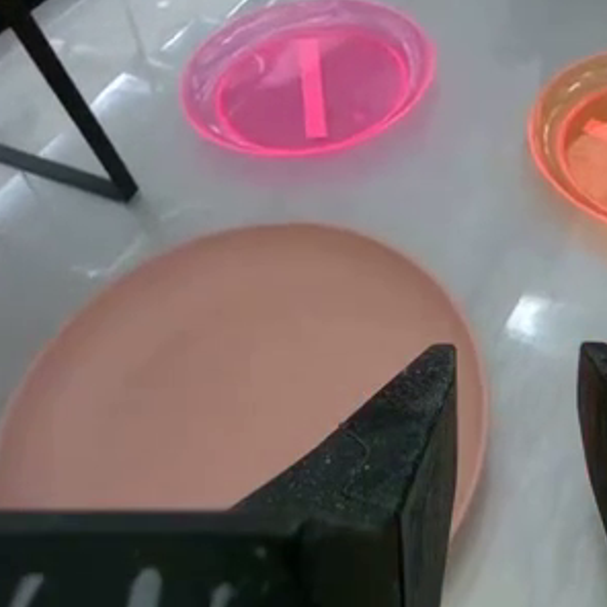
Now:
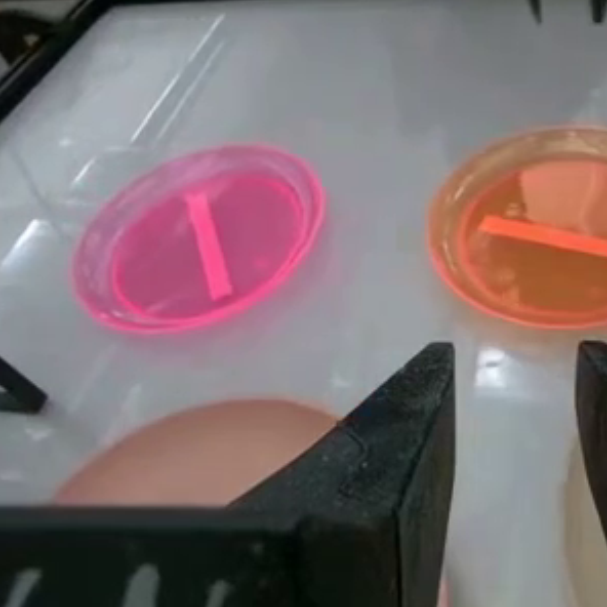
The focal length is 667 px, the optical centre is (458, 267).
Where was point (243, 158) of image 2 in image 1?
[361, 15]
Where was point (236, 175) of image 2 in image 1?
[352, 29]
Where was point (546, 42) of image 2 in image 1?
out of view
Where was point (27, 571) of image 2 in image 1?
on the gripper
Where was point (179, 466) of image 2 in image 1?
[254, 272]
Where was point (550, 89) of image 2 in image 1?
out of view
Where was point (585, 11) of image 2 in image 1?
out of view
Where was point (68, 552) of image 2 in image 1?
on the gripper
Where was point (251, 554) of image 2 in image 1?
on the gripper
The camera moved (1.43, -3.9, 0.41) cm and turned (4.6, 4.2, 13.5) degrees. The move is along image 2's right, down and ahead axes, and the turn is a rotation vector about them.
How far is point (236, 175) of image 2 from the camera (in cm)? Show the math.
Same point in image 1: (352, 29)
Lens distortion: small
With the camera's turn undone = (352, 29) rotated by (-4.6, -4.2, -13.5) degrees = (258, 120)
Disparity in y = 120 - 175 = -55 px
Pixels from centre = 120 - 267 = -147 px
Depth = (focal length · move down - pixels from centre · move ahead) / disparity = (667 · (-3.9) - (-147) · 0.41) / (-55) = (-2601.3 - (-60.27)) / (-55) = -2541.03 / (-55) = 46.2 cm
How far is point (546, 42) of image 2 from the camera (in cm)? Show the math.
Same point in image 1: out of view, so can't triangulate
Depth by eye ≈ 52.1 cm
